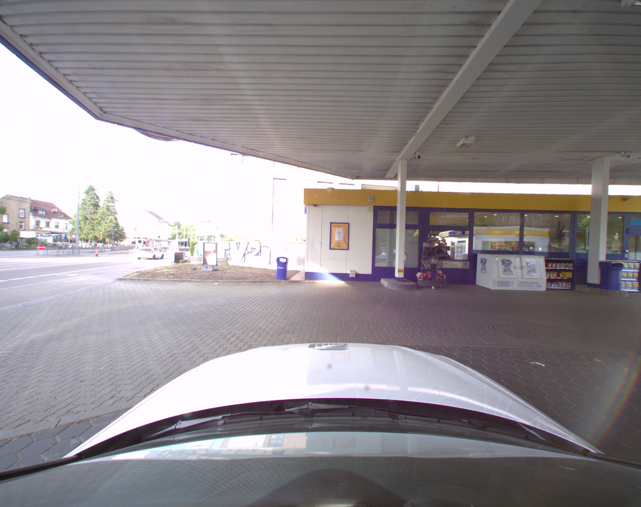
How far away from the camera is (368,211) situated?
9344mm

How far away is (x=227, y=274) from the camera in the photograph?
37.3ft

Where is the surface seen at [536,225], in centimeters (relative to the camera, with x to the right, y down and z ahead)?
(1185, -149, 1343)

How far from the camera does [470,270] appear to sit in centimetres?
922

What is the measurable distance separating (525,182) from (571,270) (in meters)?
4.16

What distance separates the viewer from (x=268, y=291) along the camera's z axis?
7.80m

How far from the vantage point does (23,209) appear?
60237 mm

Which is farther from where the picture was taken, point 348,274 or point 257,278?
point 257,278

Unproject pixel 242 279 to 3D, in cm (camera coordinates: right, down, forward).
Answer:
(-342, 112, 999)

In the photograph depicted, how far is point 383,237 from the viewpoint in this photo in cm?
937

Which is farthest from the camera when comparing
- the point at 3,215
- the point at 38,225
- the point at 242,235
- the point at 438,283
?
the point at 38,225

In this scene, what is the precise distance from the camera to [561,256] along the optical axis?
893 cm

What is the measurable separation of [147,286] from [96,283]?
3229mm

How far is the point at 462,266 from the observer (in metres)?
9.23

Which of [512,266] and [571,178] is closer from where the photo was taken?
[512,266]

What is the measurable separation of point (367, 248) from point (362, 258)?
427mm

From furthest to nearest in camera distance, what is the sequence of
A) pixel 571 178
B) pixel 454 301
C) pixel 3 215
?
1. pixel 3 215
2. pixel 571 178
3. pixel 454 301

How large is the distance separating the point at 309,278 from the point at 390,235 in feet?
11.8

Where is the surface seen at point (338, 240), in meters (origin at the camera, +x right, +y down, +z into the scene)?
(0.53, -0.46, 9.30)

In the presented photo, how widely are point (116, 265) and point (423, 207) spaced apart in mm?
24024

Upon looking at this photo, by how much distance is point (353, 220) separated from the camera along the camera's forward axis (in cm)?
934

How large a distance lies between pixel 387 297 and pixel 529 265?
546 cm
